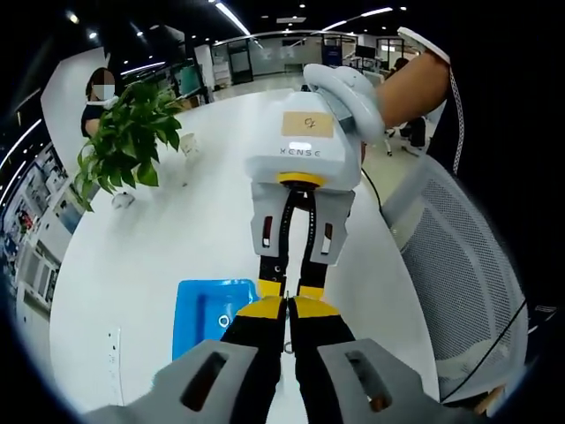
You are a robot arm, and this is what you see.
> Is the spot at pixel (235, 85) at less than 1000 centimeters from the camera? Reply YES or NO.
YES
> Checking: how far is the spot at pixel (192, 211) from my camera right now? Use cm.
41.3 centimeters.
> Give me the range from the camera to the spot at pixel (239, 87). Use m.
4.575 meters from the camera.
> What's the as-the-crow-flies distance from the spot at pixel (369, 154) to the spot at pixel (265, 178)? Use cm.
Just about 204.5 centimeters.
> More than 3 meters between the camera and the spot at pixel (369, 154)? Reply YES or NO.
NO
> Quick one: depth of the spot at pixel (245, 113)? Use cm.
89.2 centimeters or so.
